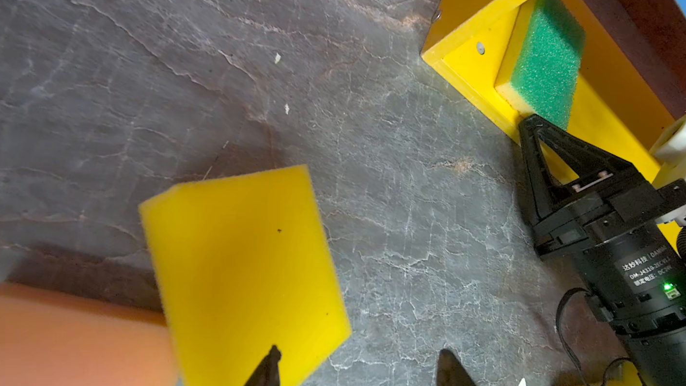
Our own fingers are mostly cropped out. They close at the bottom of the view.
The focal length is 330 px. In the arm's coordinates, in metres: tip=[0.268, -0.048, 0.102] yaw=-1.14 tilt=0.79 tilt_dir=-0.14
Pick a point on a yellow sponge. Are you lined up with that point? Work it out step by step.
Yellow sponge: at (244, 277)
Going straight down, the gripper lands at: (295, 331)
Gap right in the picture ≈ -0.023 m
Gap up in the picture ≈ 0.023 m
Picture right, in the arm's axes = (cos(yaw), sin(yaw)) = (cos(-1.14), sin(-1.14)) = (0.418, -0.909)
Picture up, in the arm's axes = (-sin(yaw), cos(yaw)) = (0.909, 0.418)
Move = gap right * picture right + gap up * picture up = -0.023 * (0.418, -0.909) + 0.023 * (0.909, 0.418) = (0.011, 0.031) m
Goal = tip + move = (0.268, -0.048) + (0.011, 0.031) = (0.279, -0.017) m
Length of the move = sqrt(0.011^2 + 0.031^2) = 0.033 m
Lined up (within 0.02 m)? 0.033 >= 0.02, so no
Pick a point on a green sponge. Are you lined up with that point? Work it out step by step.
Green sponge: at (546, 66)
Going straight down, the gripper lands at: (295, 331)
Gap right in the picture ≈ 0.216 m
Gap up in the picture ≈ 0.170 m
Picture right, in the arm's axes = (cos(yaw), sin(yaw)) = (cos(-1.14), sin(-1.14)) = (0.418, -0.909)
Picture up, in the arm's axes = (-sin(yaw), cos(yaw)) = (0.909, 0.418)
Move = gap right * picture right + gap up * picture up = 0.216 * (0.418, -0.909) + 0.170 * (0.909, 0.418) = (0.245, -0.125) m
Goal = tip + move = (0.268, -0.048) + (0.245, -0.125) = (0.513, -0.173) m
Length of the move = sqrt(0.245^2 + (-0.125)^2) = 0.275 m
Lined up (within 0.02 m)? 0.275 >= 0.02, so no
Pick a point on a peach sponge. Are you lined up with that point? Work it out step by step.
Peach sponge: at (32, 377)
Going straight down, the gripper lands at: (295, 331)
Gap right in the picture ≈ -0.086 m
Gap up in the picture ≈ -0.006 m
Picture right, in the arm's axes = (cos(yaw), sin(yaw)) = (cos(-1.14), sin(-1.14)) = (0.418, -0.909)
Picture up, in the arm's axes = (-sin(yaw), cos(yaw)) = (0.909, 0.418)
Move = gap right * picture right + gap up * picture up = -0.086 * (0.418, -0.909) + (-0.006) * (0.909, 0.418) = (-0.041, 0.076) m
Goal = tip + move = (0.268, -0.048) + (-0.041, 0.076) = (0.227, 0.028) m
Length of the move = sqrt((-0.041)^2 + 0.076^2) = 0.086 m
Lined up (within 0.02 m)? 0.086 >= 0.02, so no
